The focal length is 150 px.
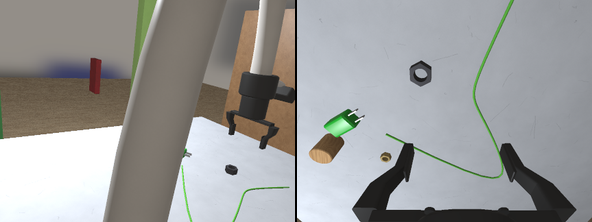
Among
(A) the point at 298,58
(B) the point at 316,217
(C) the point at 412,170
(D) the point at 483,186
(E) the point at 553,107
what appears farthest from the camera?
(B) the point at 316,217

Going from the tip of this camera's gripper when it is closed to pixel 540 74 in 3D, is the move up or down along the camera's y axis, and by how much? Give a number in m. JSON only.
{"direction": "up", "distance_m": 0.079}

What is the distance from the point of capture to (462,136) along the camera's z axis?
0.850 feet

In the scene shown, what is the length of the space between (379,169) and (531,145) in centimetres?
28.8

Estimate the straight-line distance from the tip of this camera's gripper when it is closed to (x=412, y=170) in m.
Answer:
0.212

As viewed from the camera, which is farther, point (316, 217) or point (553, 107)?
point (316, 217)

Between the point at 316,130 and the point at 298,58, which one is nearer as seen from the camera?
the point at 298,58

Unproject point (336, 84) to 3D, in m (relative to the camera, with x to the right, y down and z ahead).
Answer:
(-0.145, -0.035, 0.206)

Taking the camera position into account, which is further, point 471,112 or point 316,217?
point 316,217

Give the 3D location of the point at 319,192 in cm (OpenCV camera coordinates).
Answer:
(-27.5, 18.0, 34.0)

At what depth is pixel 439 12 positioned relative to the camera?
0.165 metres

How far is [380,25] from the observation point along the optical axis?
0.558ft

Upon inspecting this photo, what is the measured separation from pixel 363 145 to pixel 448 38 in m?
0.222

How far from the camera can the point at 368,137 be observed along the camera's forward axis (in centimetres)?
25.6

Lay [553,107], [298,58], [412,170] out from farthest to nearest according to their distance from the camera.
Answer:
1. [412,170]
2. [553,107]
3. [298,58]

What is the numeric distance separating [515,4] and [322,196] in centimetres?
49.8

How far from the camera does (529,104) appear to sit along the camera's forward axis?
227 millimetres

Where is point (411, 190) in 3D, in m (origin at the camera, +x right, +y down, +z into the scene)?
(-0.075, 0.175, 0.341)

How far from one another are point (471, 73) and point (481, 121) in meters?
0.082

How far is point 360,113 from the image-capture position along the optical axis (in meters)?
0.231

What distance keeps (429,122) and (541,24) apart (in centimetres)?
18.7

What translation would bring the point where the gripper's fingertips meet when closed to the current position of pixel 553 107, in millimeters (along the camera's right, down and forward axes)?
(153, -36, 104)

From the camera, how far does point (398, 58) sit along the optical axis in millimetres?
189

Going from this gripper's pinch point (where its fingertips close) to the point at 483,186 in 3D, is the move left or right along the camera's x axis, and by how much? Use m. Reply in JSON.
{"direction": "right", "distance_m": 0.075}

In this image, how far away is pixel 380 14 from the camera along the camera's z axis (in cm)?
16.5

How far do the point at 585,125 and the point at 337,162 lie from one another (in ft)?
1.433

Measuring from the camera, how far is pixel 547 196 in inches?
3.38
